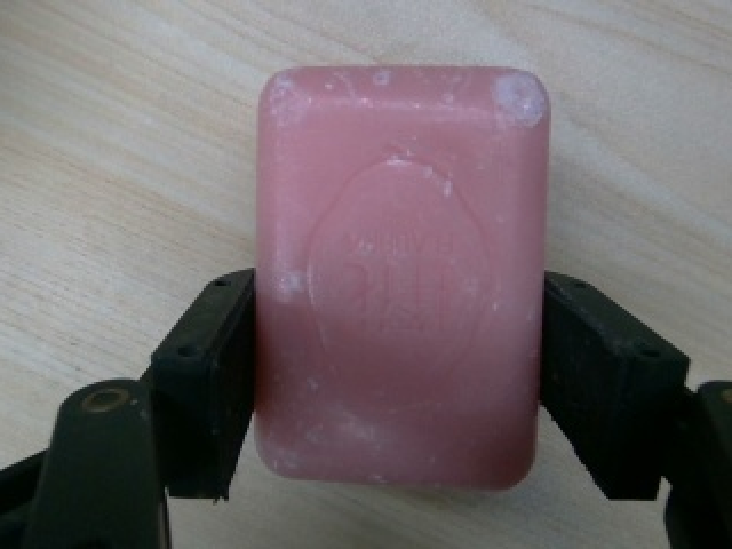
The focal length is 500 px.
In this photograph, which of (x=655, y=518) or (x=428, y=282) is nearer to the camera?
(x=428, y=282)

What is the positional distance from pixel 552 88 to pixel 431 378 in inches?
2.88

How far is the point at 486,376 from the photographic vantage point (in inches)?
3.28

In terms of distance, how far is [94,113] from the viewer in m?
0.117

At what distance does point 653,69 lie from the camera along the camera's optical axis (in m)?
0.111

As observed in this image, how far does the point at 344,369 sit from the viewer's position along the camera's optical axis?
0.275 feet

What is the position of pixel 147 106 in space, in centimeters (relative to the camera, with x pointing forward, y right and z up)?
(11.6, -5.2, 4.0)

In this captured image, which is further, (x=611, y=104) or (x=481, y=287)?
(x=611, y=104)

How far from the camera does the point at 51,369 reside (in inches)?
4.72

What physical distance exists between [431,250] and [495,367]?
0.022m

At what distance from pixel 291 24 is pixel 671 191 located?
0.094 metres

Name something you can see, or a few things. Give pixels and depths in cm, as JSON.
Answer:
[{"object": "pink soap bar", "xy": [399, 275], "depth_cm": 8.1}]

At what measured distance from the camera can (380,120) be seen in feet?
0.256

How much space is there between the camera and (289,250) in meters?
0.082

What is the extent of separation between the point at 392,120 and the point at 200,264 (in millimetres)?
63

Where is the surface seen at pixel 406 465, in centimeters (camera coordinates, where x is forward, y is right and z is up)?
(8.5, 0.7, -3.3)

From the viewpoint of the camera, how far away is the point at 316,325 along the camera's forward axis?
0.083 meters
